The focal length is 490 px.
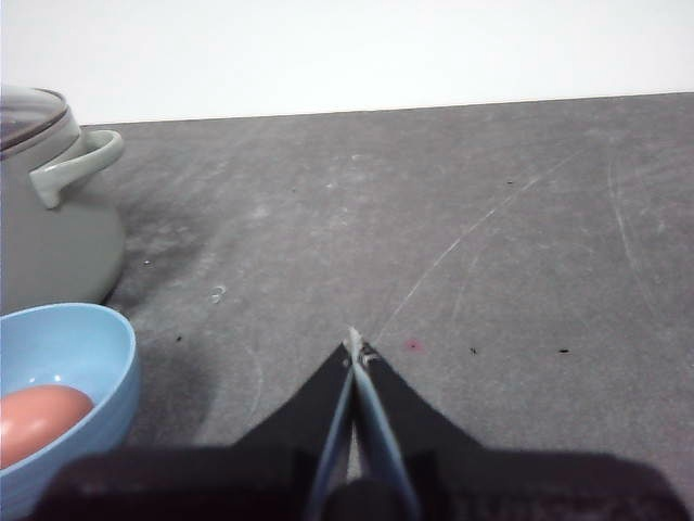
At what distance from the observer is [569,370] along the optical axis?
28.2 cm

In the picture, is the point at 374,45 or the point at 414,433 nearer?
the point at 414,433

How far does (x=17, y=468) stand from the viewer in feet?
0.624

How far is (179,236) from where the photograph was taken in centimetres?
46.3

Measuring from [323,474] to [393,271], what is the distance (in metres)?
0.303

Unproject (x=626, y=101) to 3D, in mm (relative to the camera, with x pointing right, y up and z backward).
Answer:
(376, 219, -683)

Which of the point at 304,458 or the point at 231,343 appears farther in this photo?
the point at 231,343

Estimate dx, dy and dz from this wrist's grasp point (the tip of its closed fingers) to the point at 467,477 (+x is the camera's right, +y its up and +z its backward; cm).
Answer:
(1.3, 0.2, 7.9)

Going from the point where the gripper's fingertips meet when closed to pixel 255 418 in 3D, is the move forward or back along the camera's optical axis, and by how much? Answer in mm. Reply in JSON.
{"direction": "forward", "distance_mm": 140}

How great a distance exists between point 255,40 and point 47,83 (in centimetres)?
35.8

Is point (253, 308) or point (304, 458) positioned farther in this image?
point (253, 308)

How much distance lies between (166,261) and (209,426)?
197 millimetres

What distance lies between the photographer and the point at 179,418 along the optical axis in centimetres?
27.8

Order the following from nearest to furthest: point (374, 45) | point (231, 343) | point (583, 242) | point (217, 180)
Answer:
1. point (231, 343)
2. point (583, 242)
3. point (217, 180)
4. point (374, 45)

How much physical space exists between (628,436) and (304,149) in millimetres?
495

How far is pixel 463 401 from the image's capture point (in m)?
0.270

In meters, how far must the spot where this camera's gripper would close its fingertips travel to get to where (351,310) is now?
0.212

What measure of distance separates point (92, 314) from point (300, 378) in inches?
4.89

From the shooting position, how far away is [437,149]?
1.946 ft

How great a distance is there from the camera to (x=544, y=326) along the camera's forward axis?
12.37 inches

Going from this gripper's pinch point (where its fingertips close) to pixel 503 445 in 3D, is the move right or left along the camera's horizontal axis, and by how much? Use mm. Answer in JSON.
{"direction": "right", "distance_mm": 74}

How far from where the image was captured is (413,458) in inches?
2.79

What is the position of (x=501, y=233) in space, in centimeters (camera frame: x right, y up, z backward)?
(12.3, 2.1, -41.5)

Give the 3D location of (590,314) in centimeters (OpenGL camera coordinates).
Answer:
(15.3, -3.6, -32.0)

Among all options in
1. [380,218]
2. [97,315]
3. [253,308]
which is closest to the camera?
[97,315]

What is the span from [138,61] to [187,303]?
21.65 inches

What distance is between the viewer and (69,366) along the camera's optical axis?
288 mm
